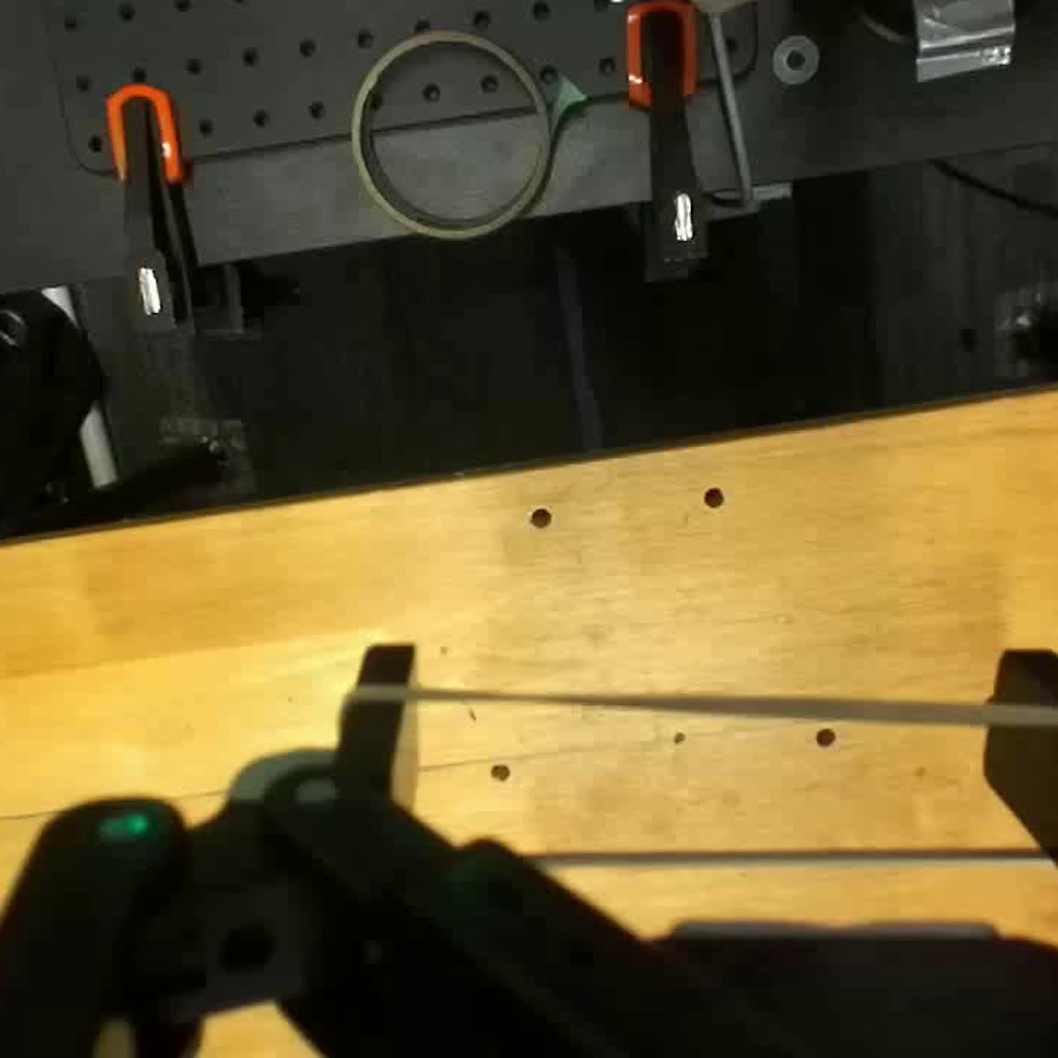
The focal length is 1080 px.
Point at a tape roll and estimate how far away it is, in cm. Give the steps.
Position in the image: (423, 222)
Edge pixels: (351, 135), (554, 135)
Size in pixels = 554 - 351 = 203 px
Physical size: about 10.3 cm
Distance = focal length * physical size / size in pixels = 1080 * 10.3 / 203 = 54.8 cm
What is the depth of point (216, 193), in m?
0.58
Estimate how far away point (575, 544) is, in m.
0.51
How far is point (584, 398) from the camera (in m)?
1.50
